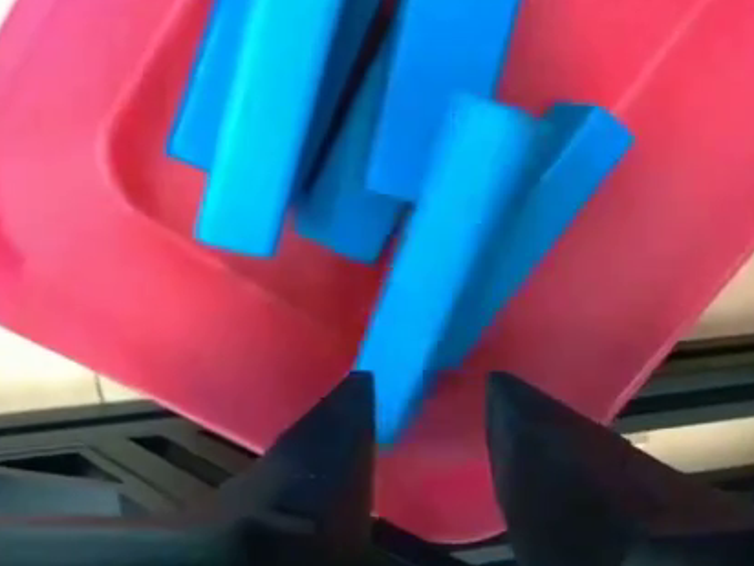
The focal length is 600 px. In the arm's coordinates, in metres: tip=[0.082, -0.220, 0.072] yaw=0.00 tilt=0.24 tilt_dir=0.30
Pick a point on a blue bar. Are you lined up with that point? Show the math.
Blue bar: at (586, 141)
Where the gripper would land: (414, 385)
Gap right in the image ≈ 0.050 m
Gap up in the image ≈ 0.045 m
Image right, in the arm's axes = (cos(yaw), sin(yaw)) = (cos(0.00), sin(0.00)) = (1.000, 0.000)
Image up, in the arm's axes = (-sin(yaw), cos(yaw)) = (0.000, 1.000)
Move = gap right × image right + gap up × image up = 0.050 × (1.000, 0.000) + 0.045 × (0.000, 1.000) = (0.050, 0.045) m
Goal = tip + move = (0.082, -0.220) + (0.050, 0.045) = (0.132, -0.175) m
Length of the move = √(0.050² + 0.045²) = 0.067 m
Lined up (within 0.02 m)? 0.067 ≥ 0.02, so no
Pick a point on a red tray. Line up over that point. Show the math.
Red tray: at (743, 54)
Where the gripper would land: (414, 385)
Gap right in the image ≈ 0.089 m
Gap up in the image ≈ 0.065 m
Image right, in the arm's axes = (cos(yaw), sin(yaw)) = (cos(0.00), sin(0.00)) = (1.000, 0.000)
Image up, in the arm's axes = (-sin(yaw), cos(yaw)) = (0.000, 1.000)
Move = gap right × image right + gap up × image up = 0.089 × (1.000, 0.000) + 0.065 × (0.000, 1.000) = (0.089, 0.065) m
Goal = tip + move = (0.082, -0.220) + (0.089, 0.065) = (0.171, -0.155) m
Length of the move = √(0.089² + 0.065²) = 0.110 m
Lined up before moving (within 0.02 m)? 0.110 ≥ 0.02, so no
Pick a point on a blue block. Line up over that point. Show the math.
Blue block: at (460, 8)
Where the gripper would land: (414, 385)
Gap right in the image ≈ 0.013 m
Gap up in the image ≈ 0.070 m
Image right, in the arm's axes = (cos(yaw), sin(yaw)) = (cos(0.00), sin(0.00)) = (1.000, 0.000)
Image up, in the arm's axes = (-sin(yaw), cos(yaw)) = (0.000, 1.000)
Move = gap right × image right + gap up × image up = 0.013 × (1.000, 0.000) + 0.070 × (0.000, 1.000) = (0.013, 0.070) m
Goal = tip + move = (0.082, -0.220) + (0.013, 0.070) = (0.095, -0.150) m
Length of the move = √(0.013² + 0.070²) = 0.071 m
Lined up before moving (within 0.02 m)? 0.071 ≥ 0.02, so no
